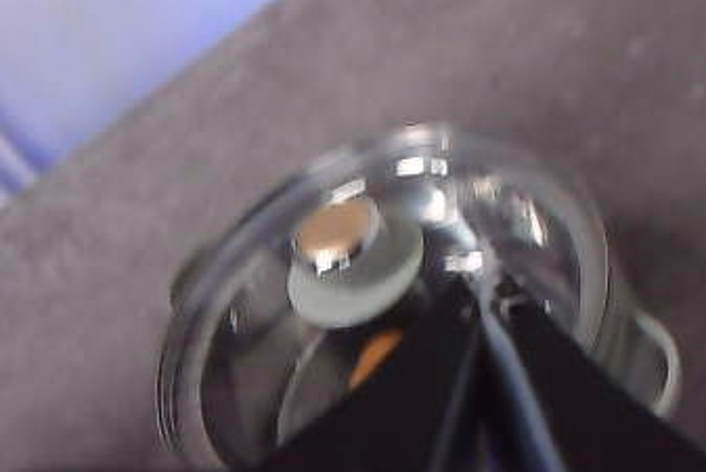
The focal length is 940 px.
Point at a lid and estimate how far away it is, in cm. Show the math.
Pixel: (309, 292)
Edges: (164, 351), (590, 207)
Size in pixels = sqrt((590 - 164)^2 + (351 - 207)^2) = 450 px
True size ≈ 23.2 cm
Depth = focal length * true size / size in pixels = 940 * 23.2 / 450 = 48.5 cm
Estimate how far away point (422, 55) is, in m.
0.848
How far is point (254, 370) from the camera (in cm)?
53.1
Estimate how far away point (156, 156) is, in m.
0.853
